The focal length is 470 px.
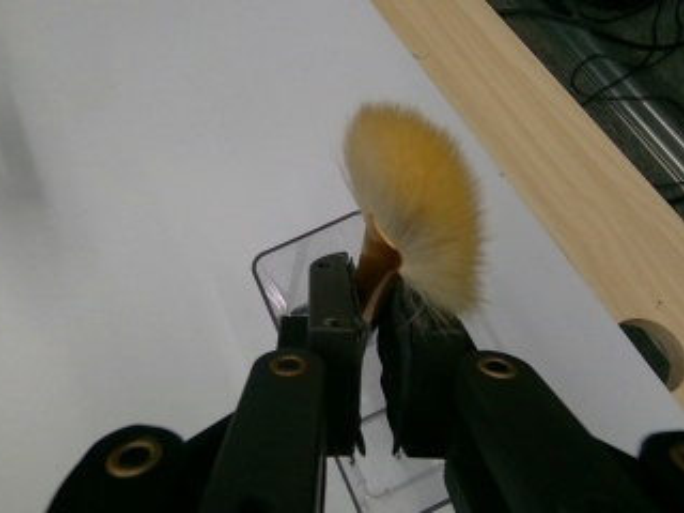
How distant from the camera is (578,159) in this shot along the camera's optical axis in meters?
0.382

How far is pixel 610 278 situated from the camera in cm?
34.9

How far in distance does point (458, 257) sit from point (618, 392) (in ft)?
0.884

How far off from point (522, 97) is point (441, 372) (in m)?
0.382

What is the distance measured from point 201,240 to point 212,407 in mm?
116

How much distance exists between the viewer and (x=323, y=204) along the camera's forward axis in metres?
0.337

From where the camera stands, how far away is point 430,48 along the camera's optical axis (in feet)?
1.361

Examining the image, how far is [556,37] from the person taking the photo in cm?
143.8

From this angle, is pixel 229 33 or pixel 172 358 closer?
pixel 172 358

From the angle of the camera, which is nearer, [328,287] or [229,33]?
[328,287]

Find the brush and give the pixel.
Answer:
(415, 219)

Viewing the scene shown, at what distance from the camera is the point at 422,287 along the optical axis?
8.7 cm

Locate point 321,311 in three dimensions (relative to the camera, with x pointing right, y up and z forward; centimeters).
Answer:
(-0.4, -1.0, 8.4)

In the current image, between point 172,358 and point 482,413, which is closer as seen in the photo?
point 482,413

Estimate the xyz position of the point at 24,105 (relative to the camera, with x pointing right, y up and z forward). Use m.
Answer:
(-0.270, 0.129, 0.380)

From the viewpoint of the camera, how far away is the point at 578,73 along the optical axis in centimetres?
138.9

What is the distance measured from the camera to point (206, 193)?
344 millimetres

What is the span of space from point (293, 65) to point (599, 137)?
25.7 centimetres
